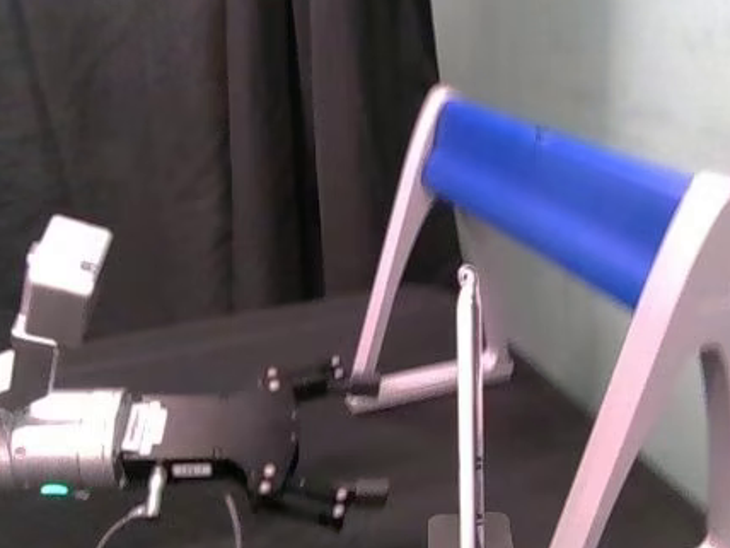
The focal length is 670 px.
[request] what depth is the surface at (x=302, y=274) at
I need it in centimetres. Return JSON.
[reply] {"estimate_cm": 116.4}
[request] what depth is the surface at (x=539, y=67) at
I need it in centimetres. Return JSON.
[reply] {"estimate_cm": 102.3}
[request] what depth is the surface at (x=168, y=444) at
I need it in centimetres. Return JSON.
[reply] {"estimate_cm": 38.3}
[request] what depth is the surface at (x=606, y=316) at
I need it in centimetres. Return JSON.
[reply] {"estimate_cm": 97.6}
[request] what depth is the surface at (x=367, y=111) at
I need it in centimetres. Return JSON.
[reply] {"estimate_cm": 93.3}
